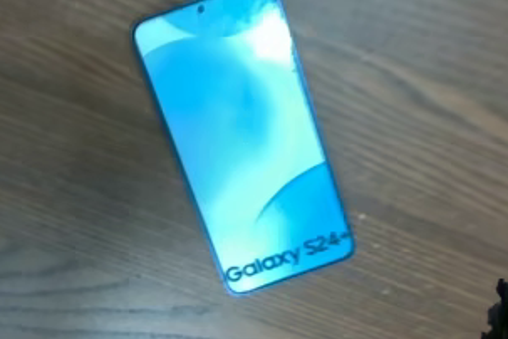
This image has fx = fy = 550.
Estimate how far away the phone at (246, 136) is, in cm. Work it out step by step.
Physical size ≈ 7.4 cm
Edges: (178, 160), (312, 114)
Size in the image = √((312 - 178)² + (160 - 114)²) = 142 px
Distance from the camera = focal length × physical size / size in the image = 550 × 7.4 / 142 = 28.7 cm
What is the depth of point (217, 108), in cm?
28.0
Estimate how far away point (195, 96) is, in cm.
27.8
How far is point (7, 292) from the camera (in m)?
0.30
